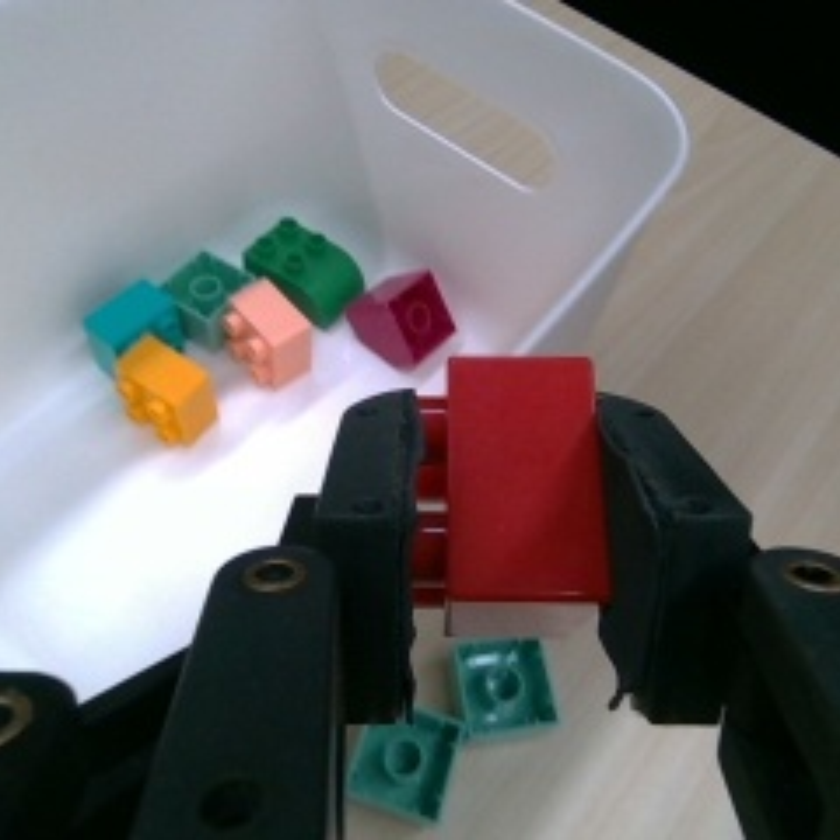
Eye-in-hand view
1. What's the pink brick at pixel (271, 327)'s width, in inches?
~1.6 in.
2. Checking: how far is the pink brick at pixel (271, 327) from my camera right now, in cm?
~30.3 cm.
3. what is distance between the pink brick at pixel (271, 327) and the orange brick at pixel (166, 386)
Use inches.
~1.9 in.
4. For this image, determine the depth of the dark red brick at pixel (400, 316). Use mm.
~321 mm.
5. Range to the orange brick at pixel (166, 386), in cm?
~28.2 cm.
